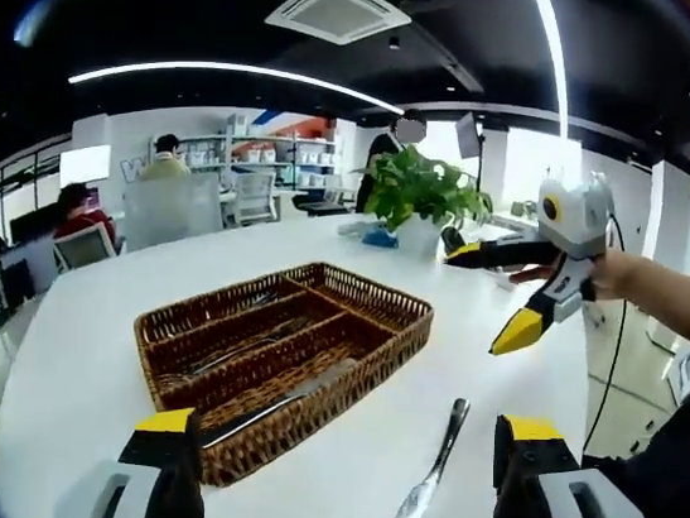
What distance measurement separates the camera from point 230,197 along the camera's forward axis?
2.938 m

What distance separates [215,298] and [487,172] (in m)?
4.936

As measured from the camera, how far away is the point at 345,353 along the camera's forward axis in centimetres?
31.8

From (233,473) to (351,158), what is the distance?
250.98 inches

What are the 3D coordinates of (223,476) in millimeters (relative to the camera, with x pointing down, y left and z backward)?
(160, 94, -135)

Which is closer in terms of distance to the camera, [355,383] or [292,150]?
[355,383]

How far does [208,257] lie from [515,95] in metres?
4.795

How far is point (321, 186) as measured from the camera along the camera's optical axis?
5250 mm

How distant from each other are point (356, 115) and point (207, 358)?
6209mm

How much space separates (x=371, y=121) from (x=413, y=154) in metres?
5.817

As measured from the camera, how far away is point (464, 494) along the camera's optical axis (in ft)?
0.441

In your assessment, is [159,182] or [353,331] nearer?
[353,331]

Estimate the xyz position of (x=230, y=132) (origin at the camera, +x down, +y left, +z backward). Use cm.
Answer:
(-229.3, 202.1, -404.0)

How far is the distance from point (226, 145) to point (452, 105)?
408.2 centimetres

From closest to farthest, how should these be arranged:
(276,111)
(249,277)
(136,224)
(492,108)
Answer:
(249,277), (136,224), (492,108), (276,111)

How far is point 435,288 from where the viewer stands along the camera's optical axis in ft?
1.796

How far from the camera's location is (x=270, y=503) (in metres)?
0.129

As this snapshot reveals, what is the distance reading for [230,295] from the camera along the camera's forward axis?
1.258ft

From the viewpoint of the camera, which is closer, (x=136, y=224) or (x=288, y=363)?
(x=288, y=363)

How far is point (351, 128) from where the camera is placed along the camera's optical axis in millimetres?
5799

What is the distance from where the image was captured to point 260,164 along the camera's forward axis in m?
4.443

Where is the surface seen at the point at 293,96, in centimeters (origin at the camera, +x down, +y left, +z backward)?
(-320.7, 101.4, -446.9)

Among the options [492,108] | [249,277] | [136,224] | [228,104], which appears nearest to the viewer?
[249,277]
